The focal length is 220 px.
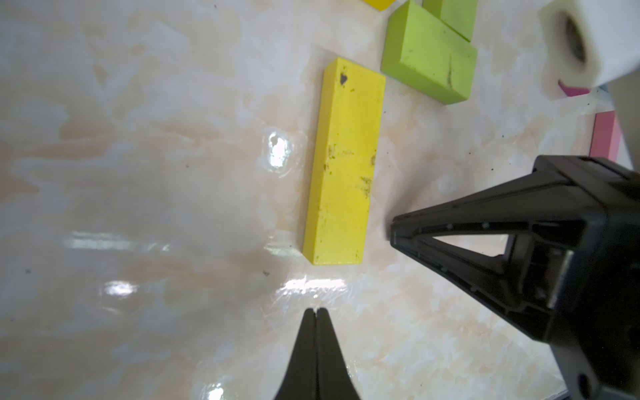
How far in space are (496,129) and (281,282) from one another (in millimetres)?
198

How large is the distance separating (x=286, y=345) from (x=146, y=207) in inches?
3.61

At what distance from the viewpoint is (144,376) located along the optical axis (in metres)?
0.092

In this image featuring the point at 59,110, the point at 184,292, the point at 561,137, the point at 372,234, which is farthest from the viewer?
the point at 561,137

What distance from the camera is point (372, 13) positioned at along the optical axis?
11.9 cm

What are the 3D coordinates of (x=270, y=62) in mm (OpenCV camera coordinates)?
(-21, -56, 100)

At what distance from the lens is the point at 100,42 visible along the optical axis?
77 millimetres

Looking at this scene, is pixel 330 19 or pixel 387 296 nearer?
pixel 330 19

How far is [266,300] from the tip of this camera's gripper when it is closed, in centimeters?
3.0

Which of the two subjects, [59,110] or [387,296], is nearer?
[59,110]

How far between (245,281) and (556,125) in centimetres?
31.4

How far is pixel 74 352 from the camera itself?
82mm

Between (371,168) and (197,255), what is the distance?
0.088 m

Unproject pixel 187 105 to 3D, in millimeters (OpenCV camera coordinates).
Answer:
(-51, -34, 89)

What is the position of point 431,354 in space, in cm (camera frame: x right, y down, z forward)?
(8.8, 11.5, 17.3)

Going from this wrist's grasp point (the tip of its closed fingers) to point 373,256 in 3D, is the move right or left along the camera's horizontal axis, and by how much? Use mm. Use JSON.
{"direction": "right", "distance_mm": 35}

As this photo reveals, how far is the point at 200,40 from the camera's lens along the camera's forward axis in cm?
8.9

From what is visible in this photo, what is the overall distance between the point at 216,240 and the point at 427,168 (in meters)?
0.134

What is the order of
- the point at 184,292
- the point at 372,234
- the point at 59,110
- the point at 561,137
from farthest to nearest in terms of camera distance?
the point at 561,137, the point at 372,234, the point at 184,292, the point at 59,110

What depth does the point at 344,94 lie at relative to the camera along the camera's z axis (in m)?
0.100

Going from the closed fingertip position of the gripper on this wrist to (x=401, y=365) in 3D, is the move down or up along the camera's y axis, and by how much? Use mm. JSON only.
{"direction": "down", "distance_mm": 63}

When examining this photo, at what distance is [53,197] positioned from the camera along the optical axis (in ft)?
0.248

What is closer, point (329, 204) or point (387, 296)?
point (329, 204)

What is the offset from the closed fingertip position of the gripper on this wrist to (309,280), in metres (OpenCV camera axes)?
(-0.004, -0.008, 0.025)

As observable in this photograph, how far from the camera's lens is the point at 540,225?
0.309ft

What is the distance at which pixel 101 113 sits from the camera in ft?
0.258

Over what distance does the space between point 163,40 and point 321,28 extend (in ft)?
0.223
